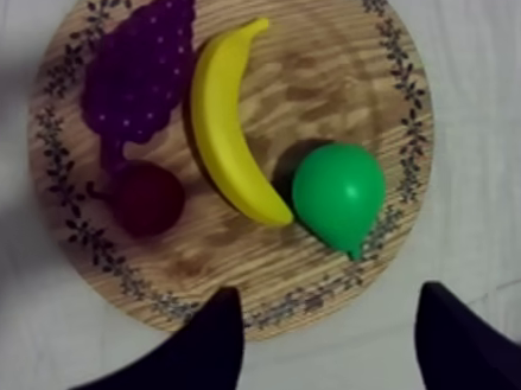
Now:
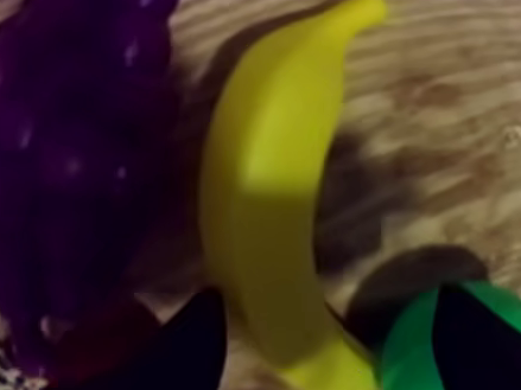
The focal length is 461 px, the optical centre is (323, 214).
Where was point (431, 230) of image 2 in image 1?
[311, 130]
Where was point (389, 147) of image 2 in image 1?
[282, 87]
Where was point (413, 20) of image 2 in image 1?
[287, 29]
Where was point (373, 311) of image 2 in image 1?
[287, 178]
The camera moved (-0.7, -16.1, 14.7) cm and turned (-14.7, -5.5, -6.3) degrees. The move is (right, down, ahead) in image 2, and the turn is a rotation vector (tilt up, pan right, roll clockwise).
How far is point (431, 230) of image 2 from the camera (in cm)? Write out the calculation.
Same point in image 1: (311, 130)
Lens distortion: small
Corrected for the turn = (311, 130) rotated by (14.7, 5.5, 6.3) degrees = (373, 0)
Parallax in y = 0 - 230 = -230 px
Pixels from centre = 0 - 214 = -214 px
Depth = (focal length · move down - pixels from centre · move ahead) / parallax = (461 · (-16.1) - (-214) · 14.7) / (-230) = (-7422.1 - (-3145.8)) / (-230) = -4276.3 / (-230) = 18.6 cm
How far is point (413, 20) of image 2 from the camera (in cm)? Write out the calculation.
Same point in image 1: (287, 29)
Lens distortion: too large to triangulate
Estimated depth ≈ 14.3 cm
